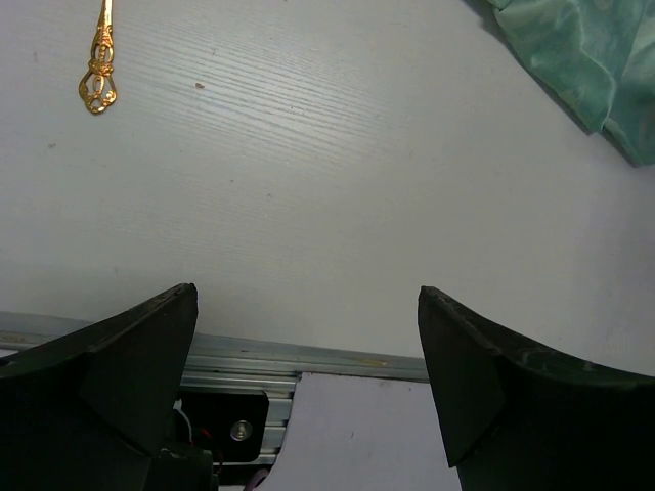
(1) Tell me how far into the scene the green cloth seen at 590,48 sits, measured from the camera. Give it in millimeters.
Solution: 389
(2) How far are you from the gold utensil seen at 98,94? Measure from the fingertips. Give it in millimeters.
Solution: 262
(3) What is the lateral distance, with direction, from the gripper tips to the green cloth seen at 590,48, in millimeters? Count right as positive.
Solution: +268
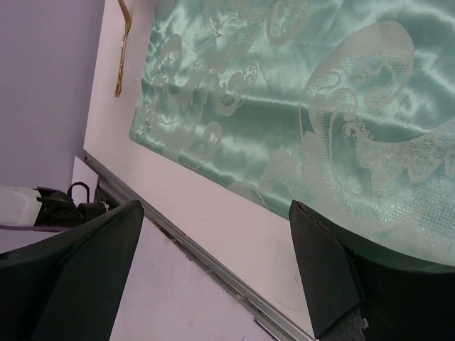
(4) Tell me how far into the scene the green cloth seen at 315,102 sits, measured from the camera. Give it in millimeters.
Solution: 271
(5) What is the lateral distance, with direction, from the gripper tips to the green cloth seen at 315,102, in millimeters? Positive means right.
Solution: +91
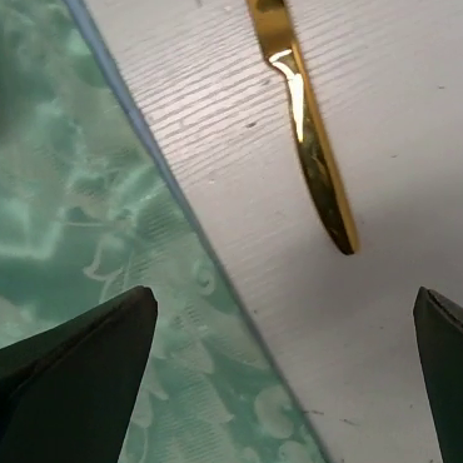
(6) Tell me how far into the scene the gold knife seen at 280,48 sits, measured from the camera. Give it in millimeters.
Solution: 236
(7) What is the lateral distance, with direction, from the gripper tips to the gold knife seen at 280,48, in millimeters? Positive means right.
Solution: -6
